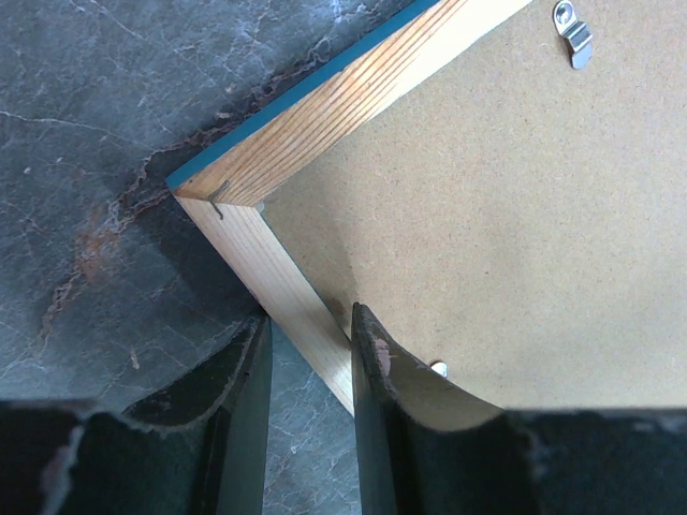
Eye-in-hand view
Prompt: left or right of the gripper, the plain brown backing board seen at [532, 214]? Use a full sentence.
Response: To line up with the plain brown backing board seen at [532, 214], the gripper must shift right.

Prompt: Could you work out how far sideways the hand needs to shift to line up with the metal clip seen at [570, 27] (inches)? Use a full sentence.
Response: Centering the tool tip on the metal clip seen at [570, 27] calls for a sideways translation of 3 inches to the right.

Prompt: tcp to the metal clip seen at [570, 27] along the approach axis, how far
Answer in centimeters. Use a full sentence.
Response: In the pointing direction, the distance still to close between the jaws and the metal clip seen at [570, 27] is 7 centimeters.

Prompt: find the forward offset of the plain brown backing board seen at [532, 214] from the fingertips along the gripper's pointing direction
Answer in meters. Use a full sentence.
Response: Along where the gripper points, the separation between its tips and the plain brown backing board seen at [532, 214] is 0.04 meters.

